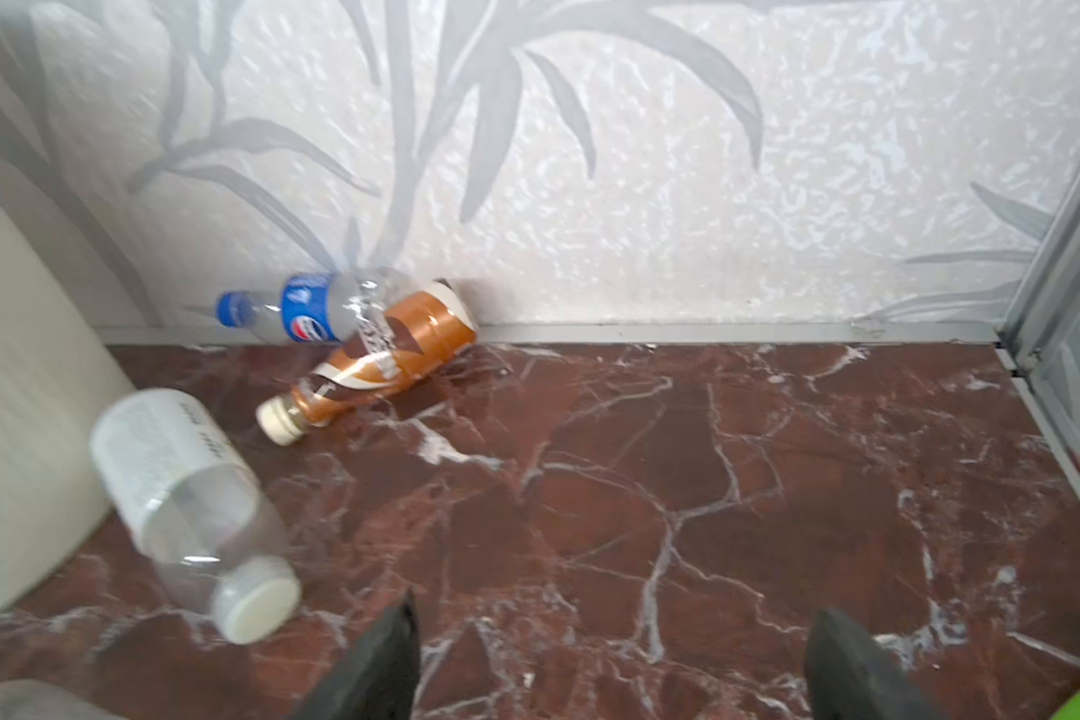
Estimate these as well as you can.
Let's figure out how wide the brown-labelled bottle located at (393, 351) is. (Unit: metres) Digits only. 0.049
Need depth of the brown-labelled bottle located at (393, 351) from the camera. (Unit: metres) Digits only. 0.425
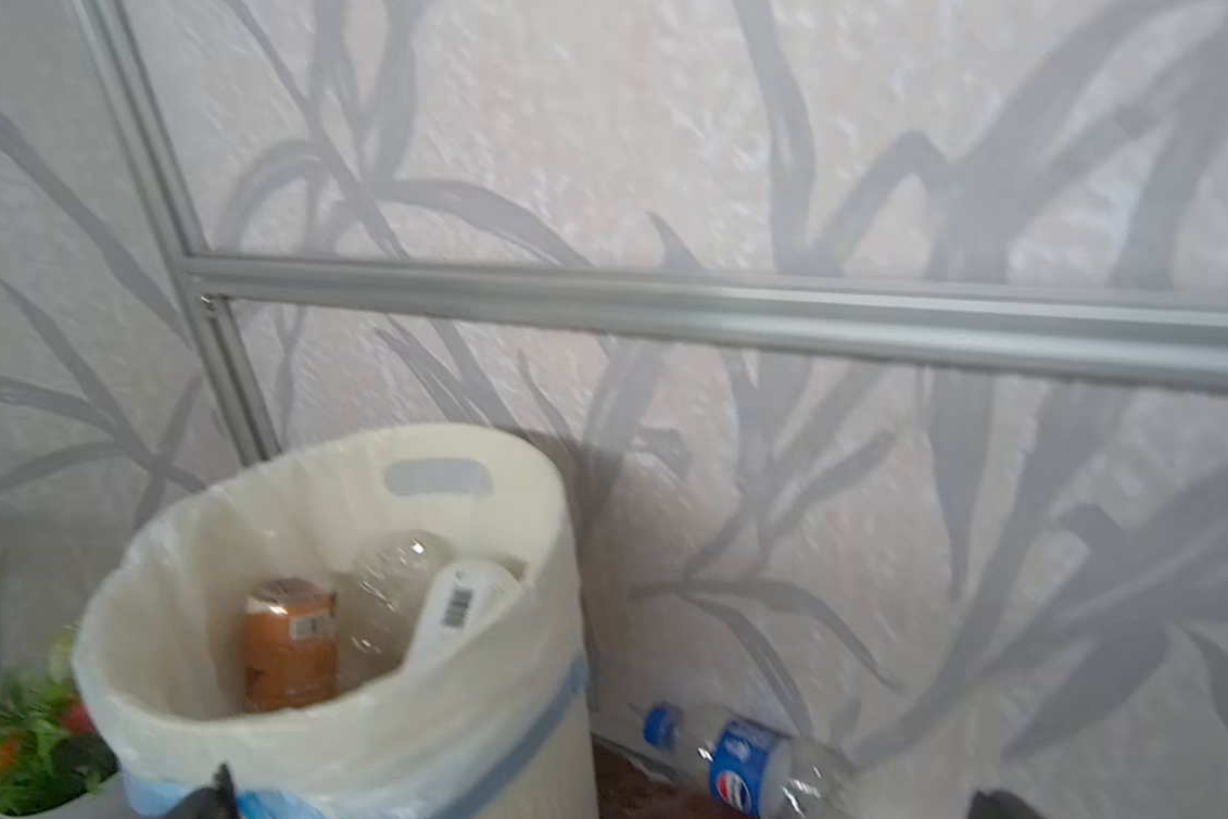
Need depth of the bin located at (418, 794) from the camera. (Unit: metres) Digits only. 0.327
